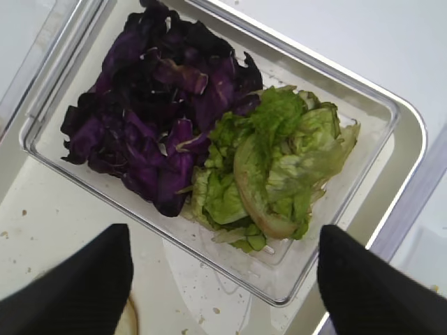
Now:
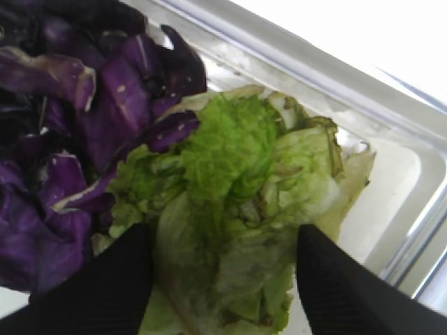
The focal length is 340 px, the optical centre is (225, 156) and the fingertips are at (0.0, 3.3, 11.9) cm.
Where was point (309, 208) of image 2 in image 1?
[320, 148]
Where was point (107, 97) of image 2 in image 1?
[211, 88]
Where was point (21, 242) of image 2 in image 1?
[150, 172]
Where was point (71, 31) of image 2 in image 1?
[198, 53]
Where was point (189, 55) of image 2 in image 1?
[255, 70]
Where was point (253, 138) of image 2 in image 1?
[291, 103]
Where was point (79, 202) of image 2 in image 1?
[190, 145]
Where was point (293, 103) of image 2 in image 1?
[312, 95]
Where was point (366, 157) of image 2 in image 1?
[355, 127]
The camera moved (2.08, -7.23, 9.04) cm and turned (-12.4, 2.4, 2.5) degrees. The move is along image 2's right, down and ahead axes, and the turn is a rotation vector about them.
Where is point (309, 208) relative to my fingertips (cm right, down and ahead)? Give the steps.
In image 1: (320, 148)
Lens distortion: small
With the camera's turn undone = (320, 148) rotated by (12.4, -2.4, -2.5) degrees = (305, 69)
Parallax in y = 69 − 208 = -139 px
Pixels from centre = 69 − 156 = -87 px
Depth = (focal length × move down − pixels from centre × move ahead) ÷ parallax = (340 × (-7.23) − (-87) × 9.04) ÷ (-139) = (-2458.2 − (-786.48)) ÷ (-139) = -1671.72 ÷ (-139) = 12.0 cm
Right of the camera = (x − centre x) × depth ÷ focal length = (309 − 225) × 12.0 ÷ 340 = 3.0 cm
Down from the camera = (y − centre y) × depth ÷ focal length = (208 − 156) × 12.0 ÷ 340 = 1.8 cm
From the fingertips = (right, down, depth) − fingertips = (3.0, 1.8, 12.0) − (0.0, 3.3, 11.9) = (3.0, -1.5, 0.1) cm
Would the fingertips close on that exact spot? maybe
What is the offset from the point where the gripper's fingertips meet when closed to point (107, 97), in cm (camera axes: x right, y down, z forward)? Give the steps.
In image 1: (211, 88)
Lens distortion: small
With the camera's turn undone = (211, 88) rotated by (12.4, -2.4, -2.5) degrees = (190, 7)
Parallax in y = 7 − 97 = -90 px
Pixels from centre = 7 − 156 = -149 px
Depth = (focal length × move down − pixels from centre × move ahead) ÷ parallax = (340 × (-7.23) − (-149) × 9.04) ÷ (-90) = (-2458.2 − (-1346.96)) ÷ (-90) = -1111.24 ÷ (-90) = 12.3 cm
Right of the camera = (x − centre x) × depth ÷ focal length = (107 − 225) × 12.3 ÷ 340 = -4.3 cm
Down from the camera = (y − centre y) × depth ÷ focal length = (97 − 156) × 12.3 ÷ 340 = -2.1 cm
From the fingertips = (right, down, depth) − fingertips = (-4.3, -2.1, 12.3) − (0.0, 3.3, 11.9) = (-4.3, -5.4, 0.4) cm
Would the fingertips close on that exact spot? no
